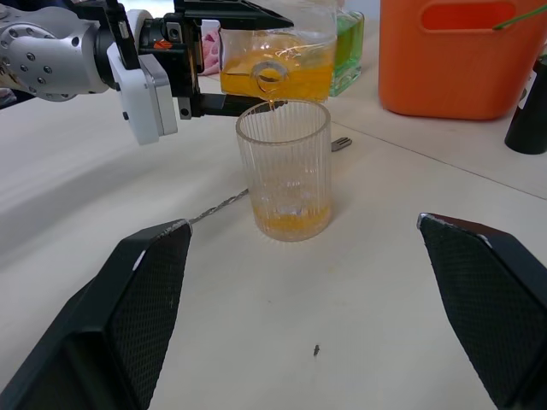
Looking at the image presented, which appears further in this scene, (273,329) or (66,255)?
(66,255)

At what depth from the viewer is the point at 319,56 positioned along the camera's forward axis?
25.7 centimetres

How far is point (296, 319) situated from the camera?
0.221 metres

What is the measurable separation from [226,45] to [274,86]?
0.156 feet

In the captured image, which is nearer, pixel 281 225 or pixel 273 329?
pixel 273 329

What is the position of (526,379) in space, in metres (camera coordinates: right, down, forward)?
(0.047, 0.034, 0.062)

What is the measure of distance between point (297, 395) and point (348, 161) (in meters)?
0.233

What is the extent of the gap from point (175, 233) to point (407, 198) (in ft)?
0.835

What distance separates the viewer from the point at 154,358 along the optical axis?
0.240 feet

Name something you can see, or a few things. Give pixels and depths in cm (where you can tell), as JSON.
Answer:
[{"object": "glass", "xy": [282, 169]}, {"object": "square bottle", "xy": [275, 65], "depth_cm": 25.6}]

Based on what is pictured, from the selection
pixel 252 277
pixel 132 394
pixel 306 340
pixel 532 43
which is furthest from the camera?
pixel 532 43

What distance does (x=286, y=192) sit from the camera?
245 mm

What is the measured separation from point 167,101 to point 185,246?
134 millimetres

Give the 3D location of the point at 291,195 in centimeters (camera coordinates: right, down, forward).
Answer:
(1.3, -0.4, 24.6)

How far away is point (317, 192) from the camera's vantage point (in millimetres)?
252

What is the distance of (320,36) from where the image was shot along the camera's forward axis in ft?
0.841

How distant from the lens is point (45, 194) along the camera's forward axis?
0.358 m

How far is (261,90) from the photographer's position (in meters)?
0.267
